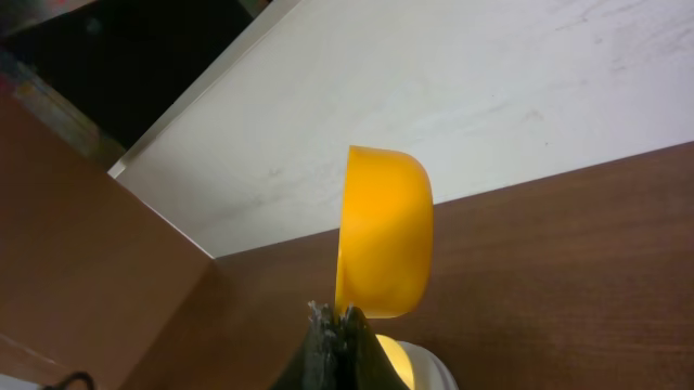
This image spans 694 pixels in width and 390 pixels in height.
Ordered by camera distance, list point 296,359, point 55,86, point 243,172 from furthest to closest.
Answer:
point 55,86 → point 243,172 → point 296,359

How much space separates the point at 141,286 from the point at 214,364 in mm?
420

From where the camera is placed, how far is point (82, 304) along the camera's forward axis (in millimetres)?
836

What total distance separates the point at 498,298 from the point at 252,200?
1.851ft

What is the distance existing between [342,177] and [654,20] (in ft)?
1.46

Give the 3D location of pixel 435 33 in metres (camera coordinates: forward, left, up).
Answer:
(0.408, -0.106, 0.188)

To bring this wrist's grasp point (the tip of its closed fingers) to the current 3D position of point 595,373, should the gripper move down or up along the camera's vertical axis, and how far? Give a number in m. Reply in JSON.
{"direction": "down", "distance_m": 0.113}

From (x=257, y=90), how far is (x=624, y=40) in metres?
0.47

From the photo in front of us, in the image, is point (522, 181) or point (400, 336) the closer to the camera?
point (400, 336)

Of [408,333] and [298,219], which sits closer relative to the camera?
[408,333]

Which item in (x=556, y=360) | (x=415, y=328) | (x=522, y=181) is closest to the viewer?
(x=556, y=360)

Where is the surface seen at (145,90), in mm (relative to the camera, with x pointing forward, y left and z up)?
(1012, 574, 302)

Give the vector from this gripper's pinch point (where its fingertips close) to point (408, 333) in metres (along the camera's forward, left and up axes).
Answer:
(0.338, -0.079, -0.136)

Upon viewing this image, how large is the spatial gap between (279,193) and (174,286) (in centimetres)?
50.6

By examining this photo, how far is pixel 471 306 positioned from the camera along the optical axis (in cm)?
40.7

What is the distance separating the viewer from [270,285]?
74.2 cm

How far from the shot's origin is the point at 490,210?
501 mm

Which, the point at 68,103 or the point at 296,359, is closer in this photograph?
the point at 296,359

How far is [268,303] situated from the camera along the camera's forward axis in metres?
0.69

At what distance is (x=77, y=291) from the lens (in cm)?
83.7

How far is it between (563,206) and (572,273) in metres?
0.10

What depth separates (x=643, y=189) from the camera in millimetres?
379

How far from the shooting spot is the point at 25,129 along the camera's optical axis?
33.58 inches

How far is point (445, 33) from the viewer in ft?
1.32

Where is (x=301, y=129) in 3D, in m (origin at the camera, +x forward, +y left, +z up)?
(0.590, 0.071, 0.109)

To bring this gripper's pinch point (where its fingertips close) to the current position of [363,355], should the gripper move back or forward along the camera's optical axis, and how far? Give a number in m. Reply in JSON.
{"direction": "back", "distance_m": 0.029}

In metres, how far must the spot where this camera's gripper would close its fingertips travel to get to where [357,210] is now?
0.03
